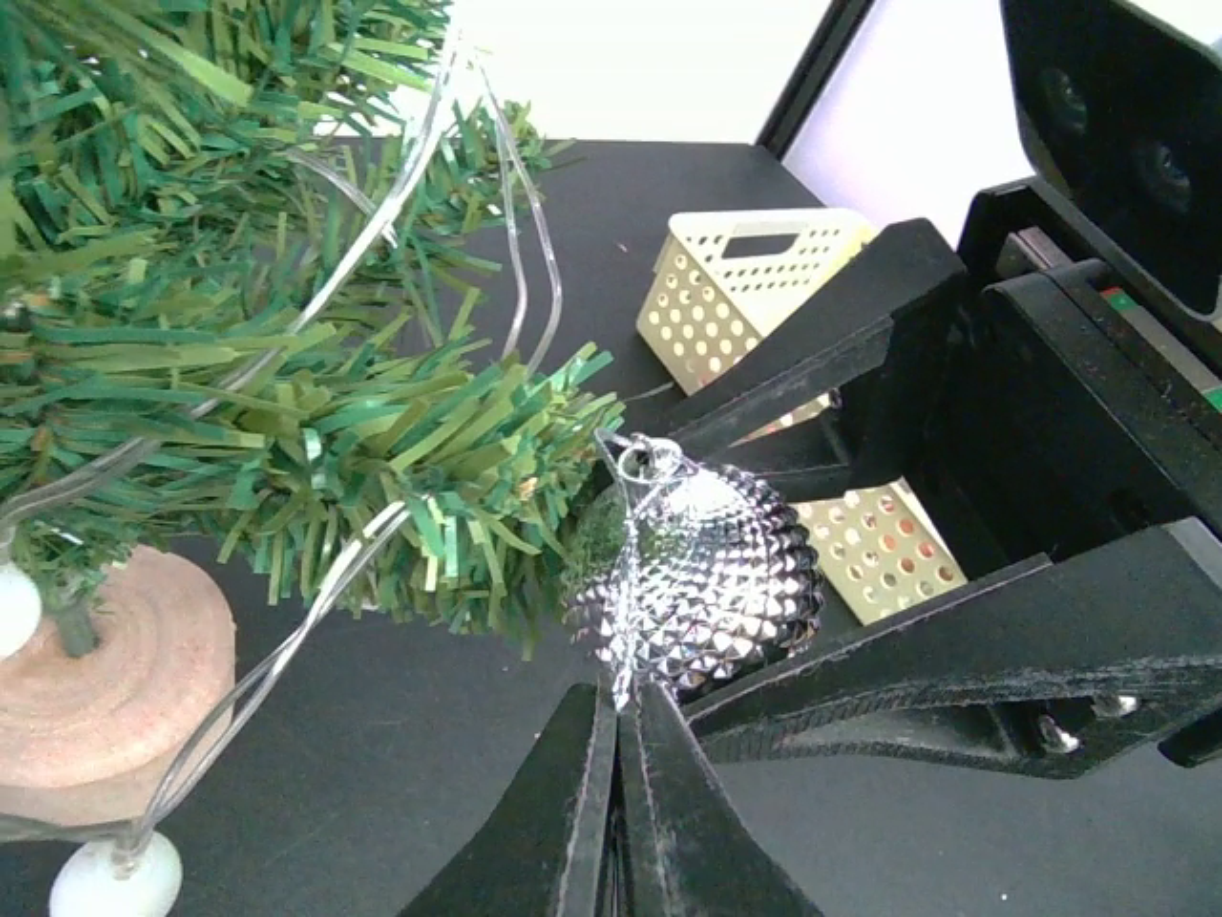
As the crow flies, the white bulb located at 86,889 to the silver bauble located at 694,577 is 22 cm.
